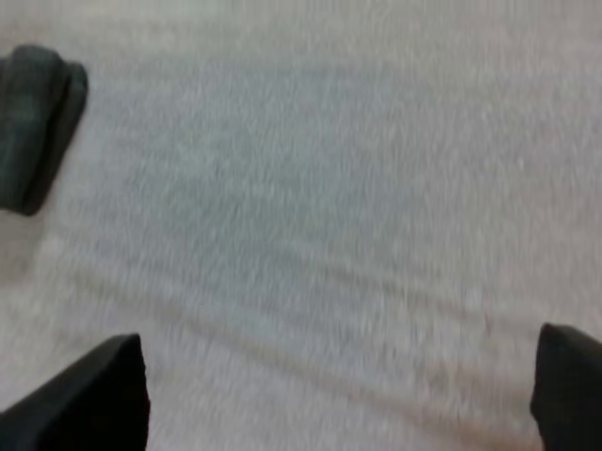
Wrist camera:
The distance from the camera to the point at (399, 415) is 15.1 inches.
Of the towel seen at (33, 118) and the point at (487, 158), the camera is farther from the towel seen at (33, 118).
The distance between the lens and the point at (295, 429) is 15.8 inches.
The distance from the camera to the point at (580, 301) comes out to 14.9 inches.
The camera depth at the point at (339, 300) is 16.8 inches.
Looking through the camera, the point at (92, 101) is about 22.9 inches away.
